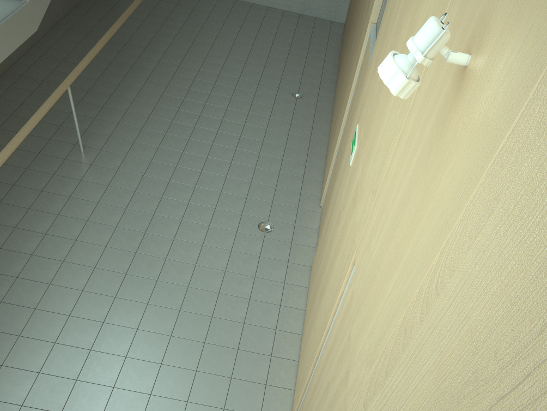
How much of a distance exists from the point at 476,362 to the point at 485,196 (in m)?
0.35

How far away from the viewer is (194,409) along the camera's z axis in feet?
12.0

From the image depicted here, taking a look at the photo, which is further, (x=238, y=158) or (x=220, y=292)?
(x=238, y=158)

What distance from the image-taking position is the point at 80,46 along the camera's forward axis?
8.33 m

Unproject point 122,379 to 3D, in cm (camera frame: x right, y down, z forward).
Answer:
(-132, 146, 380)

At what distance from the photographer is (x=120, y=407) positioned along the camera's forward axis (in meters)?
3.58

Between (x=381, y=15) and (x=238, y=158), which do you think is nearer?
(x=381, y=15)

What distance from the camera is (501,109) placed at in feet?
3.39

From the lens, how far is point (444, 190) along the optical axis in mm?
1253

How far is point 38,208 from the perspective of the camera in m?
5.33

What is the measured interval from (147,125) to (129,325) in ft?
11.2

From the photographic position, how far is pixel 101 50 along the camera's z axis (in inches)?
328

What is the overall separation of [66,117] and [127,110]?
81 centimetres

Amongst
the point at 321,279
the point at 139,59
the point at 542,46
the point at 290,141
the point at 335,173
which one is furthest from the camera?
the point at 139,59

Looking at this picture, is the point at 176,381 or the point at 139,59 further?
the point at 139,59

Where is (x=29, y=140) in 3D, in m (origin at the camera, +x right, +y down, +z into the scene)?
(-3.04, -0.77, 6.27)

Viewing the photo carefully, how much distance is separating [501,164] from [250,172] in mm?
5533

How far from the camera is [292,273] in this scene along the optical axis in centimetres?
510

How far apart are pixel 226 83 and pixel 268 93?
0.67 m

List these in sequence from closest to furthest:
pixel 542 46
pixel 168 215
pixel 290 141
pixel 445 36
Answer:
pixel 542 46, pixel 445 36, pixel 168 215, pixel 290 141

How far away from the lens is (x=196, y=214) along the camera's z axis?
5630mm

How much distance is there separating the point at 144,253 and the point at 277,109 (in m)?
3.62

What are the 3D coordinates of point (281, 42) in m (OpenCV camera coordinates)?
(0.16, -2.80, 9.61)
